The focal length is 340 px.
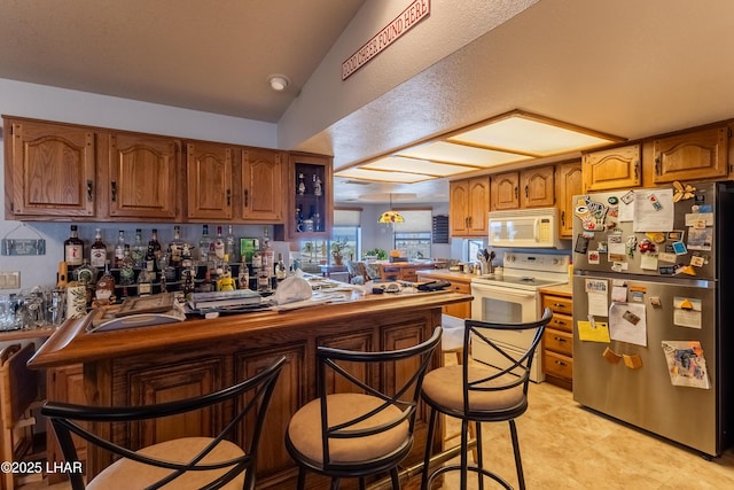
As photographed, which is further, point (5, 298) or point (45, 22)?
point (5, 298)

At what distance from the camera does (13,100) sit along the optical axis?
2.26m

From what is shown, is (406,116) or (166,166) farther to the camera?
(166,166)

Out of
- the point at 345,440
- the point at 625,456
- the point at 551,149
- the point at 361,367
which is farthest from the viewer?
the point at 551,149

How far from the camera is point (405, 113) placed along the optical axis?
1.97 m

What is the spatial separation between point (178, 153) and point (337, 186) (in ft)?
10.3

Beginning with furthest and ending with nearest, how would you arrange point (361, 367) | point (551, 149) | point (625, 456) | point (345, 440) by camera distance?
point (551, 149)
point (625, 456)
point (361, 367)
point (345, 440)

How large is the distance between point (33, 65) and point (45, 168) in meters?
0.64

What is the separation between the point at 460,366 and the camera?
1.77 meters

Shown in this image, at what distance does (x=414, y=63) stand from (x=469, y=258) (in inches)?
216

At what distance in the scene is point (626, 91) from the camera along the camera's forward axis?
174cm

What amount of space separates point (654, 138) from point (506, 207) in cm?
160

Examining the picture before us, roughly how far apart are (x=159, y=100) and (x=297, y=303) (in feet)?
6.80

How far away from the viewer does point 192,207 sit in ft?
8.36

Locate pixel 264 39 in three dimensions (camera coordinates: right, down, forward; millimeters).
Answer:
(-620, -1241, 2076)

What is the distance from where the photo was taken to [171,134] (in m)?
2.73

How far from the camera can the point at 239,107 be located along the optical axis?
9.20ft

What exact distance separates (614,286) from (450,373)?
1730mm

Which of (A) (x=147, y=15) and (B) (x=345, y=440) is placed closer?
(B) (x=345, y=440)

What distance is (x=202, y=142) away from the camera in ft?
8.52

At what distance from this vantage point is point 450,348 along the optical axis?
2148 millimetres

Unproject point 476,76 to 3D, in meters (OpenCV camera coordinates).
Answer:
(0.49, -0.76, 1.54)

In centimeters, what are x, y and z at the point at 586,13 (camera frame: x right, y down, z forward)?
(72, -76, 112)
